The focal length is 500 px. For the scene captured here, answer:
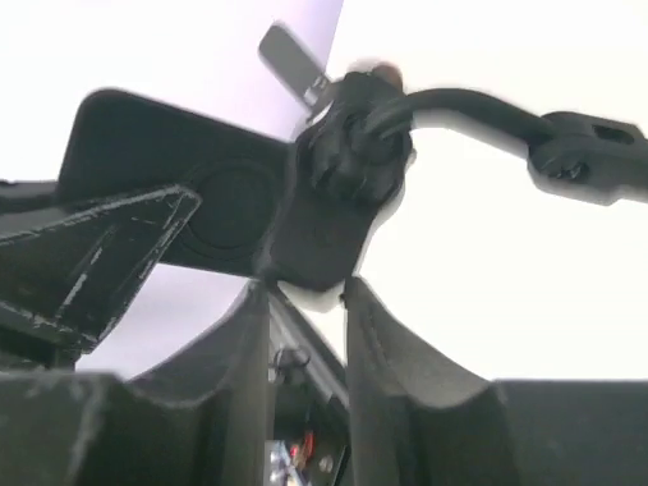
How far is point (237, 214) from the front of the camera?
0.232 metres

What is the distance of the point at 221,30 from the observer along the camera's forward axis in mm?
707

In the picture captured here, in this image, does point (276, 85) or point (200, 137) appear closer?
point (200, 137)

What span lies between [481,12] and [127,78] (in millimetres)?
485

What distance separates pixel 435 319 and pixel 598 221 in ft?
0.512

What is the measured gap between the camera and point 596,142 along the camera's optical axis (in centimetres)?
14.2

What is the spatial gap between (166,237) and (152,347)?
25.79 inches

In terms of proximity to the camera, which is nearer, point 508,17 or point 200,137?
point 200,137

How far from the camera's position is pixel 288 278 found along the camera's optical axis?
0.142 meters

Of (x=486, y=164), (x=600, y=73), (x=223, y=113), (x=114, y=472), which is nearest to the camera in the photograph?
(x=114, y=472)

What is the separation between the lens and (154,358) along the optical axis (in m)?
0.823

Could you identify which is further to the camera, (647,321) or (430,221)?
(430,221)

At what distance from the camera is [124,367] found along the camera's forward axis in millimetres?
807

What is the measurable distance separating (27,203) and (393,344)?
18.4 cm

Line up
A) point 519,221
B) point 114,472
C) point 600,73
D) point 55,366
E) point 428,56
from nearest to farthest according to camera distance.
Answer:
point 114,472, point 55,366, point 600,73, point 519,221, point 428,56

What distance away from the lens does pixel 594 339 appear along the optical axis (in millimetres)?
283

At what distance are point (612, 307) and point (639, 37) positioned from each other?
0.156 meters

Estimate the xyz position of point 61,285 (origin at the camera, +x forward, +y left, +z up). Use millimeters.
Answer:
(207, 110, -18)

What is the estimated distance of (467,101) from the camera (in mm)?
137

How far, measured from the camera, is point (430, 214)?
43.7 centimetres

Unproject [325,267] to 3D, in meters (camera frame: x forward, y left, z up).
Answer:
(0.144, 0.000, -0.007)

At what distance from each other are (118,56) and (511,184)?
56.1cm

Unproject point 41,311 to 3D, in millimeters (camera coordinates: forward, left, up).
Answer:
(204, 117, -28)
